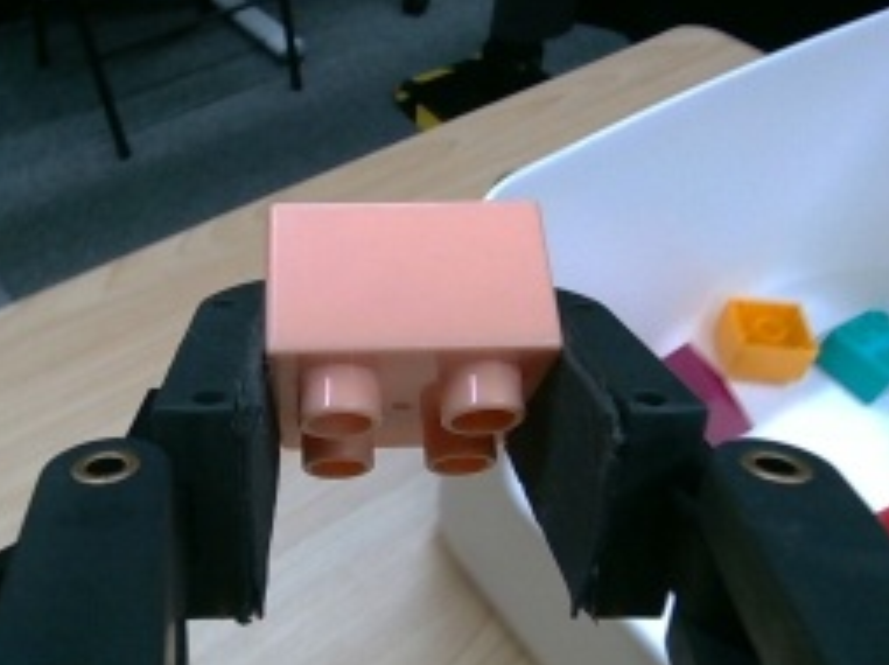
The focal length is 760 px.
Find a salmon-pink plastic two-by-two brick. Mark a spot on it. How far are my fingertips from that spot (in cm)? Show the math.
Where the fingertips would meet: pixel (382, 342), depth: about 10.8 cm
Salmon-pink plastic two-by-two brick: pixel (414, 327), depth: about 8.9 cm
Forward = object depth - fingertip depth = 8.9 - 10.8 = -1.9 cm
Right of the fingertips: about 0.3 cm
Down from the fingertips: about -0.1 cm
Distance = sqrt(forward^2 + right^2 + down^2) = sqrt((-1.9)^2 + 0.3^2 + (-0.1)^2) = 1.9 cm
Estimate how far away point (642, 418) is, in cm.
7.6
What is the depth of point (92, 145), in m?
1.608
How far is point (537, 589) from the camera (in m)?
0.228
